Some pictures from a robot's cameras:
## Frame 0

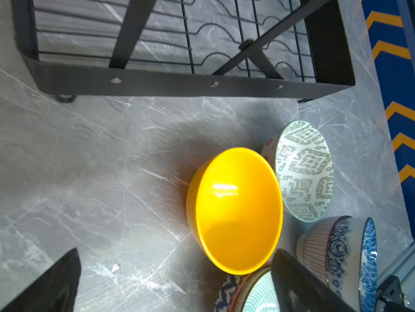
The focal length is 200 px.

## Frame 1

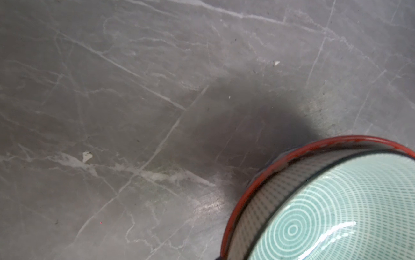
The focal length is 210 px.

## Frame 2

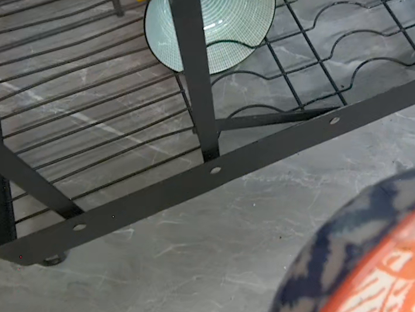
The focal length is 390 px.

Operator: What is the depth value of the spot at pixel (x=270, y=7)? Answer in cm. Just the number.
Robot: 33.0
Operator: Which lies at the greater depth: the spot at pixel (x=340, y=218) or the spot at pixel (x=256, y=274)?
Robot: spot at pixel (x=256, y=274)
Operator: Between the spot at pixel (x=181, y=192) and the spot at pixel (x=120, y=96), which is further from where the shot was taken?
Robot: spot at pixel (x=120, y=96)
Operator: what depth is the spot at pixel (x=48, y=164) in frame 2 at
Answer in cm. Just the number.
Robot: 35.9
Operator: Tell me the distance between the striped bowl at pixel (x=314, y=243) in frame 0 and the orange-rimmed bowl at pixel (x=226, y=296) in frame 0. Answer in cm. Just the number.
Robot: 15.2
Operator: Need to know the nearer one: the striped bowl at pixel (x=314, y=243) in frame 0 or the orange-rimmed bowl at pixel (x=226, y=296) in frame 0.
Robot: orange-rimmed bowl
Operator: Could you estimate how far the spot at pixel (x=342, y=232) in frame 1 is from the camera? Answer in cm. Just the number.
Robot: 11.9
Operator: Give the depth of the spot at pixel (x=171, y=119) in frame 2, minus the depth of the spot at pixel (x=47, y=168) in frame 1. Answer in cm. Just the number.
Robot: 21.0
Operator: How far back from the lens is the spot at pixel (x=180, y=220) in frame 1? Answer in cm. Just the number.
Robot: 15.6
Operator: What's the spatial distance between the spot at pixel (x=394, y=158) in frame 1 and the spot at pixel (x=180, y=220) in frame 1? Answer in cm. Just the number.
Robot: 13.4
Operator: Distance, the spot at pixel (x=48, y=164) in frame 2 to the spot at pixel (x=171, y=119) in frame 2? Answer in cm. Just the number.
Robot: 10.7
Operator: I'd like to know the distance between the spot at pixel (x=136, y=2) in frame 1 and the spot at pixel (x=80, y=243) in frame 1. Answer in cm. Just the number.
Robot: 15.7
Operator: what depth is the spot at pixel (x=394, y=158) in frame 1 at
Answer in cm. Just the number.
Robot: 8.7
